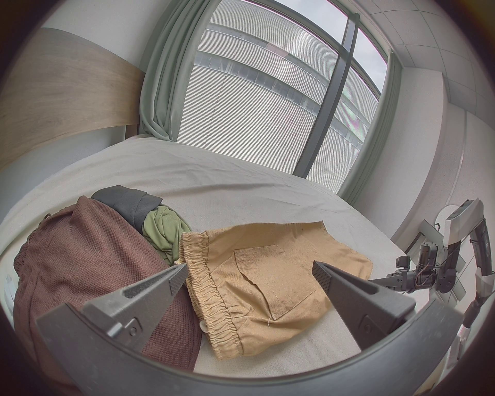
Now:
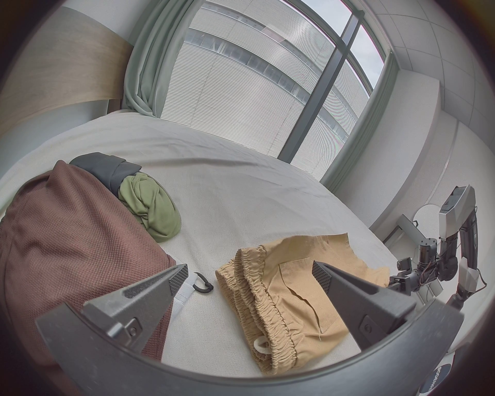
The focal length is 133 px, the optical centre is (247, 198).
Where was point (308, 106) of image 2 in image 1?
[320, 117]
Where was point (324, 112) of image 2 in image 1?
[335, 121]
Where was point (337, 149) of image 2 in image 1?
[352, 158]
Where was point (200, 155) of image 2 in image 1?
[217, 180]
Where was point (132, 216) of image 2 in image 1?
[155, 251]
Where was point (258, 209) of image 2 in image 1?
hidden
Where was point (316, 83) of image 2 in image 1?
[324, 93]
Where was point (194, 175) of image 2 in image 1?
[212, 203]
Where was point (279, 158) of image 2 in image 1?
[294, 173]
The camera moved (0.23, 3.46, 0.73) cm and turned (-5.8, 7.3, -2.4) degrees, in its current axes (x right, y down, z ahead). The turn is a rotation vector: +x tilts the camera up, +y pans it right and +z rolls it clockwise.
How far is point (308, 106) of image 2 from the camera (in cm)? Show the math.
In image 1: (320, 117)
Lens distortion: too large to triangulate
Depth ≈ 118.8 cm
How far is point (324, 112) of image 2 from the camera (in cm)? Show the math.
In image 1: (335, 121)
Lens distortion: too large to triangulate
Depth ≈ 119.7 cm
